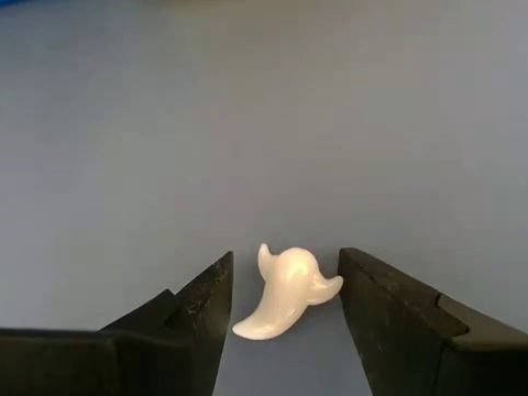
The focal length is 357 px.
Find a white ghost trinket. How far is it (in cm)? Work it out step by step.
Position in the image: (285, 296)
Opposite edges: (277, 336), (306, 249)
Size in pixels = √((306 - 277)² + (336 - 249)²) = 92 px
True size ≈ 2.5 cm
Distance from the camera = focal length × true size / size in pixels = 357 × 2.5 / 92 = 9.7 cm
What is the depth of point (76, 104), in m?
0.126
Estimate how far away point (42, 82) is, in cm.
12.9
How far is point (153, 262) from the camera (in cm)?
11.2
